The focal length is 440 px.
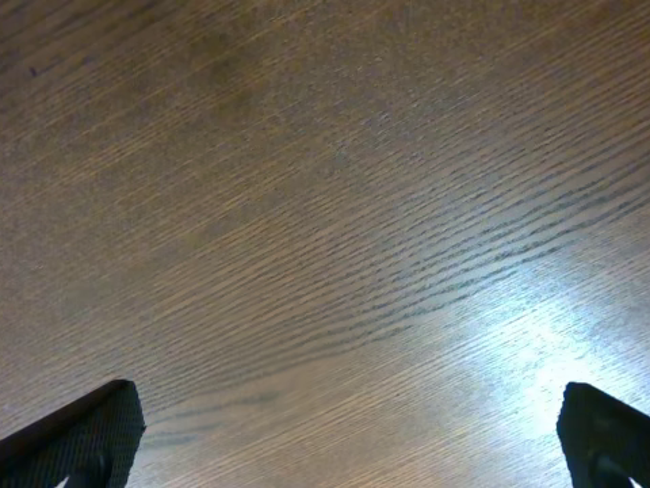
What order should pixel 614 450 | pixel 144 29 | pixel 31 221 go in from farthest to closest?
pixel 31 221
pixel 144 29
pixel 614 450

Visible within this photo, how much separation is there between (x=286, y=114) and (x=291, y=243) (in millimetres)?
57

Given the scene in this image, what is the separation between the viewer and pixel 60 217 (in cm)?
19.5

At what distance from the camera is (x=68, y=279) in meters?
0.203

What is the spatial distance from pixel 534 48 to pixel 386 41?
6.3 cm

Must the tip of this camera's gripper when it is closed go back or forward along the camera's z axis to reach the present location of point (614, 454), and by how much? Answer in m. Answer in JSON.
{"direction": "back", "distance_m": 0.021}

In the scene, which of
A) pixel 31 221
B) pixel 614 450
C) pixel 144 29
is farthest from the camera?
pixel 31 221

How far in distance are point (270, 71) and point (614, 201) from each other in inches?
6.66

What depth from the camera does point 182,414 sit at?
0.744ft

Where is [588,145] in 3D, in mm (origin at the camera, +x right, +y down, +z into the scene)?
(120, -45, 194)

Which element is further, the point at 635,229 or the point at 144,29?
the point at 635,229

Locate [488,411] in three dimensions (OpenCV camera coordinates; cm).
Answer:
(8.9, 9.1, 23.4)

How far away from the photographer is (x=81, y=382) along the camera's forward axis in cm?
21.9

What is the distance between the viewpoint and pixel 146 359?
8.54 inches

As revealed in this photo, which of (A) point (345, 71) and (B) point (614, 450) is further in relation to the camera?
(A) point (345, 71)

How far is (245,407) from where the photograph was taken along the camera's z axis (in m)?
0.227

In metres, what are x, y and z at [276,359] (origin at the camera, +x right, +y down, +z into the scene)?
(-0.024, 0.058, 0.220)

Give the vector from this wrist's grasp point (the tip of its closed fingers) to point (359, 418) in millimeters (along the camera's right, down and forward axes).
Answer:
(14, 58, 137)

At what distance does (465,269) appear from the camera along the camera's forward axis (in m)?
0.209

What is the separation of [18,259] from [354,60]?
0.559 ft

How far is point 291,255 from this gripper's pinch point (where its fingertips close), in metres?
0.114

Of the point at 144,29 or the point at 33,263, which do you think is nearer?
the point at 144,29

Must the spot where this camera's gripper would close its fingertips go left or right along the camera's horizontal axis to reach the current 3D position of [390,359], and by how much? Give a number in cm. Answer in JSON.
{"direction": "right", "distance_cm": 2.9}

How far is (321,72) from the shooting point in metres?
0.181

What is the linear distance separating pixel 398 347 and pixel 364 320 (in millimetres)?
24

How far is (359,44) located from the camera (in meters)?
0.178

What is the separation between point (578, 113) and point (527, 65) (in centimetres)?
3.3
